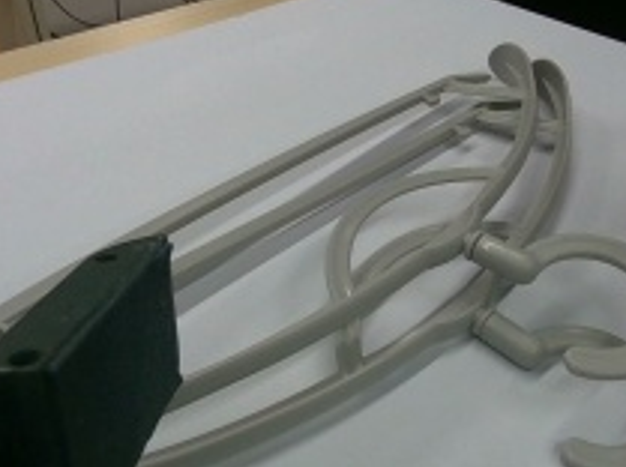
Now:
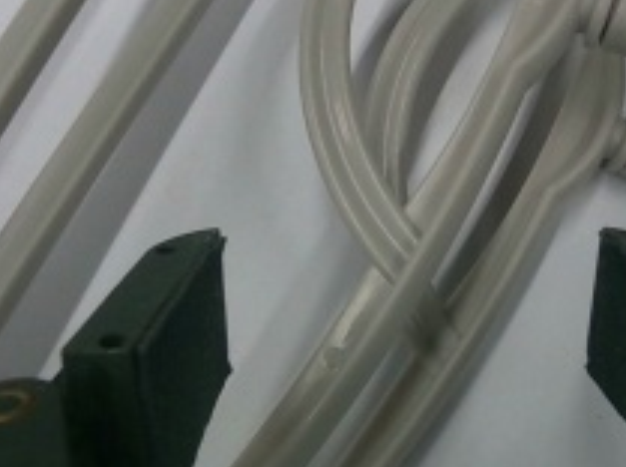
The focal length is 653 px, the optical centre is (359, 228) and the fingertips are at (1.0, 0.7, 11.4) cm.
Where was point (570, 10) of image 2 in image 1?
[457, 238]
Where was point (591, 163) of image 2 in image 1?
[461, 320]
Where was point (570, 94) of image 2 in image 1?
[464, 292]
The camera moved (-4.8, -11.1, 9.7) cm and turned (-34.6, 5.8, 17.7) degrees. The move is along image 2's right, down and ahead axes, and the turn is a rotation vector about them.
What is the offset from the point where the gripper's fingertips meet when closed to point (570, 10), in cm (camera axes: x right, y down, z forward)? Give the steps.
Match in image 1: (457, 238)
Lens distortion: small
With the camera's turn undone = (457, 238) rotated by (34.6, -5.8, -17.7) degrees = (330, -227)
Shift in x = 330 - 570 = -240 px
Pixels from centre = 330 - 359 = -29 px
Depth = (focal length * move right - pixels from centre * move ahead) / shift = (653 * (-4.8) - (-29) * 9.7) / (-240) = (-3134.4 - (-281.3)) / (-240) = -2853.1 / (-240) = 11.9 cm
Right of the camera = (x - centre x) * depth / focal length = (570 - 359) * 11.9 / 653 = 3.8 cm
Down from the camera = (y - centre y) * depth / focal length = (10 - 228) * 11.9 / 653 = -4.0 cm
From the fingertips = (right, down, depth) - fingertips = (3.8, -4.0, 11.9) - (1.0, 0.7, 11.4) = (2.8, -4.7, 0.5) cm
Would closing now pinch that exact spot? no
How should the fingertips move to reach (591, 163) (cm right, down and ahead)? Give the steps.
Match in image 1: (461, 320)
Lens distortion: small
With the camera's turn undone = (461, 320) rotated by (34.6, -5.8, -17.7) degrees = (360, -121)
Shift in y = -121 - 163 = -284 px
Pixels from centre = -121 - 228 = -349 px
Depth = (focal length * move down - pixels from centre * move ahead) / shift = (653 * (-11.1) - (-349) * 9.7) / (-284) = (-7248.3 - (-3385.3)) / (-284) = -3863 / (-284) = 13.6 cm
Right of the camera = (x - centre x) * depth / focal length = (591 - 359) * 13.6 / 653 = 4.8 cm
Down from the camera = (y - centre y) * depth / focal length = (163 - 228) * 13.6 / 653 = -1.4 cm
From the fingertips = (right, down, depth) - fingertips = (4.8, -1.4, 13.6) - (1.0, 0.7, 11.4) = (3.8, -2.1, 2.2) cm
Would closing now pinch that exact spot? no
